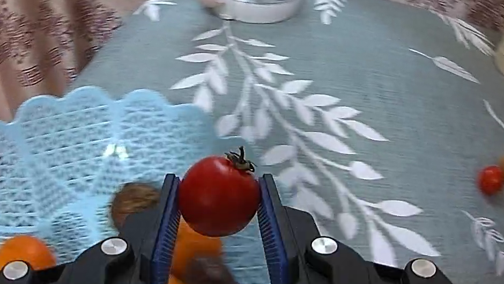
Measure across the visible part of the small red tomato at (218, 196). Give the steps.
Actual size ≈ 2.8 cm
Opposite edges: (207, 157), (230, 234)
Size in the image = √((230 - 207)² + (234 - 157)²) = 80 px
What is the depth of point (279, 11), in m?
0.440
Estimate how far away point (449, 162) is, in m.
0.255
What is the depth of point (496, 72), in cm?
38.4
